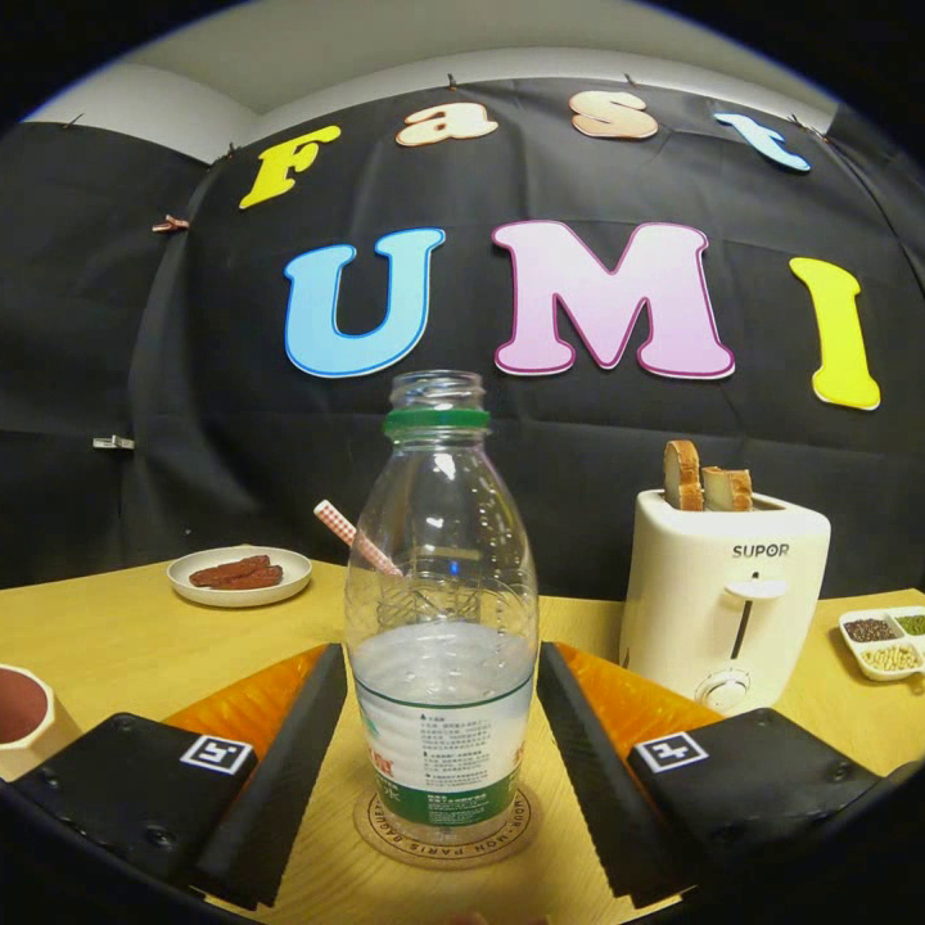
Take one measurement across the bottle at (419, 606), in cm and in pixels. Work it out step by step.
Real span ≈ 5.8 cm
Endpoints: (344, 610), (537, 602)
Span in pixels = √((537 - 344)² + (610 - 602)²) = 193 px
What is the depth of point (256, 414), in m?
0.79
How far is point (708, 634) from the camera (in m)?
0.20
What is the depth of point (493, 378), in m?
0.61
